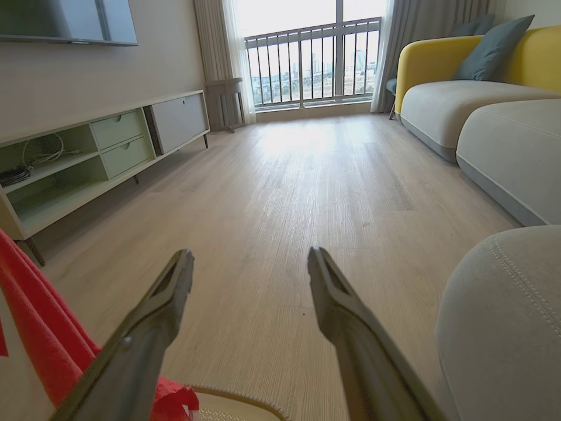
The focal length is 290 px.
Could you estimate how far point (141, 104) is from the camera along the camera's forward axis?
1.606 meters

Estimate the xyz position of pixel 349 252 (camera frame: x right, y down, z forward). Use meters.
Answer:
(0.231, 0.144, 1.015)

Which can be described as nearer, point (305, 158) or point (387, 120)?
point (305, 158)

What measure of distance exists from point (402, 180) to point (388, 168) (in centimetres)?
20.2

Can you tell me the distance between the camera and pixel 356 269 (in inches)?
36.63

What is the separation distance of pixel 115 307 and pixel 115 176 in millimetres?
853

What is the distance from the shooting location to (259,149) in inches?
94.18

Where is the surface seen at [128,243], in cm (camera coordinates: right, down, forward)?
(-65.3, 14.3, 117.6)

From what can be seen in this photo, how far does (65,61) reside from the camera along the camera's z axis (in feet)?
5.108

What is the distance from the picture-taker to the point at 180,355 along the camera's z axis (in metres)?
0.679

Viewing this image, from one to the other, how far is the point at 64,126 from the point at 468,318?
1494mm

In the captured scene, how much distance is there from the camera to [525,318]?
34.4 centimetres

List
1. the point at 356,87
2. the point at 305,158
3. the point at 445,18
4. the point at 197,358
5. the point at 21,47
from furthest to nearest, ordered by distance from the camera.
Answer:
1. the point at 356,87
2. the point at 445,18
3. the point at 305,158
4. the point at 21,47
5. the point at 197,358

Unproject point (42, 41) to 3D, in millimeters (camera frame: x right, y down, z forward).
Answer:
(-1255, -901, 1344)

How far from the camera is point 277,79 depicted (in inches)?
149.50

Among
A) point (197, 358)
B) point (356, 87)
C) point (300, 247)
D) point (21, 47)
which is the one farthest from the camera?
point (356, 87)

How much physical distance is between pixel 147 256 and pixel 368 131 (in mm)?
2161

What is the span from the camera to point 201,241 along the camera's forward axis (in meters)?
1.149

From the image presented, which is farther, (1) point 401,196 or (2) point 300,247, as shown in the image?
(1) point 401,196

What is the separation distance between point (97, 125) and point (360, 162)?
1.496m

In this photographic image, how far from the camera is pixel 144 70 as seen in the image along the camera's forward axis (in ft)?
7.500

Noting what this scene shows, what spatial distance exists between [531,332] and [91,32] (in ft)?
7.721

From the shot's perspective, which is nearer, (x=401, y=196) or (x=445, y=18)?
(x=401, y=196)
